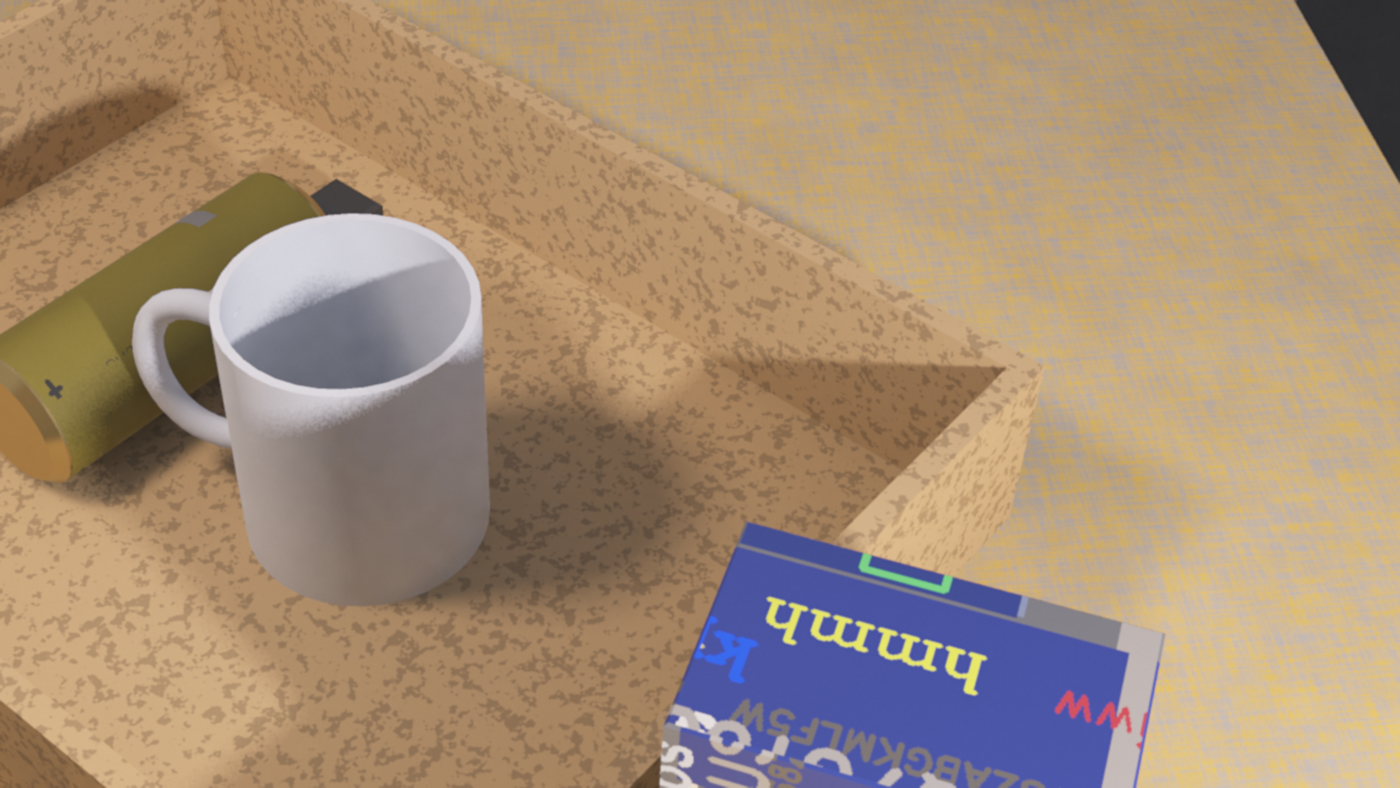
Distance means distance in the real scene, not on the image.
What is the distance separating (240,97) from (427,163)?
10.4 cm

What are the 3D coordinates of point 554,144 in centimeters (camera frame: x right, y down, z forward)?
(-5.4, -9.2, 74.3)

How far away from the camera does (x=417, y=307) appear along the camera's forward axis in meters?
0.672

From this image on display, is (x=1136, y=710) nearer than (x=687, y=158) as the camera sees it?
Yes

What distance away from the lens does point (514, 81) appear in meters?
0.750

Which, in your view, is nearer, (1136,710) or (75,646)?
(1136,710)

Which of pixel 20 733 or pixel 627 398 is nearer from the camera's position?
pixel 20 733

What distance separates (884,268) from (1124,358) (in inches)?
3.96

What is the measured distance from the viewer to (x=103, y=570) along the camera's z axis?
67.0cm

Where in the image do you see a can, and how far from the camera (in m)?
(90, 328), 0.676 m

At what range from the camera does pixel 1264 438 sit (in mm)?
742

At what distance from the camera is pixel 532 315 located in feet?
2.513

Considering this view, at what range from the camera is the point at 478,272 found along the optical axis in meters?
0.782

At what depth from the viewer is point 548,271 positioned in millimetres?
784

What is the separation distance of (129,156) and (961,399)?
0.365 m

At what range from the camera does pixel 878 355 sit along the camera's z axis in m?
0.692

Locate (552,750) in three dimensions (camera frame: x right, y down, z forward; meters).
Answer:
(-0.046, 0.111, 0.628)

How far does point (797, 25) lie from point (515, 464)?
0.299m
